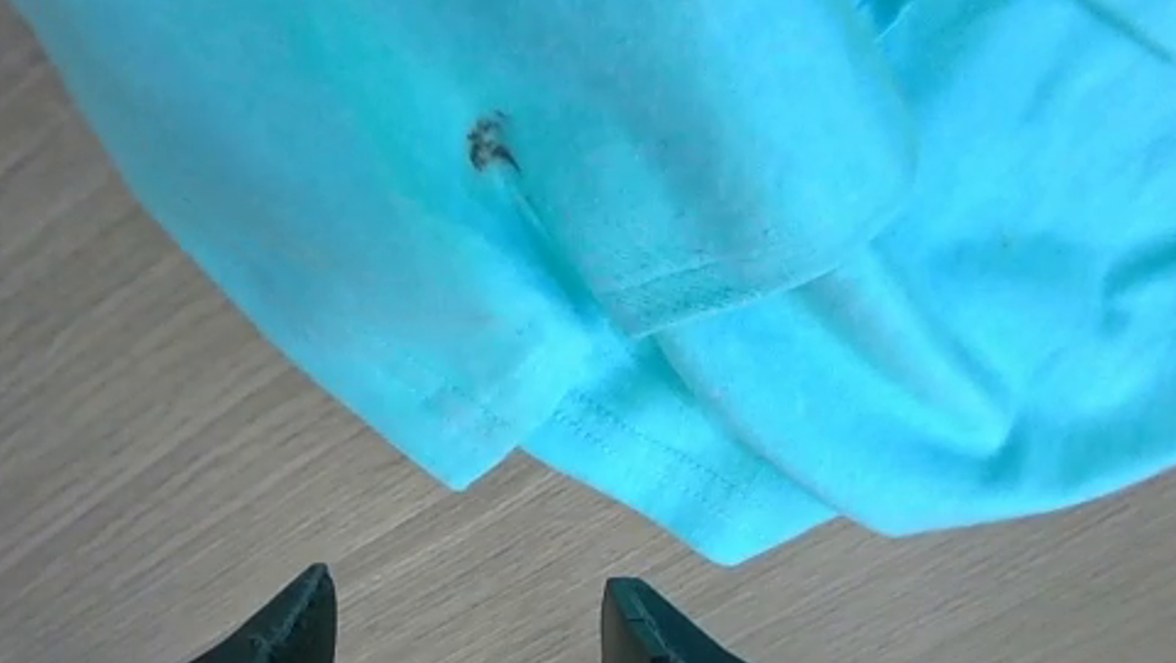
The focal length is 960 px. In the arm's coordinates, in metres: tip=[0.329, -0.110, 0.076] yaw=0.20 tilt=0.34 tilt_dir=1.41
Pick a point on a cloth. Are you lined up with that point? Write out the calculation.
Cloth: pixel (778, 206)
Where the gripper would land: (443, 418)
Gap right in the image ≈ 0.048 m
Gap up in the image ≈ 0.052 m
Image right, in the arm's axes = (cos(yaw), sin(yaw)) = (cos(0.20), sin(0.20)) = (0.980, 0.199)
Image up, in the arm's axes = (-sin(yaw), cos(yaw)) = (-0.199, 0.980)
Move = gap right × image right + gap up × image up = 0.048 × (0.980, 0.199) + 0.052 × (-0.199, 0.980) = (0.037, 0.061) m
Target = tip + move = (0.329, -0.110) + (0.037, 0.061) = (0.366, -0.049) m
Distance to move = √(0.037² + 0.061²) = 0.071 m
Lined up (within 0.02 m)? 0.071 ≥ 0.02, so no
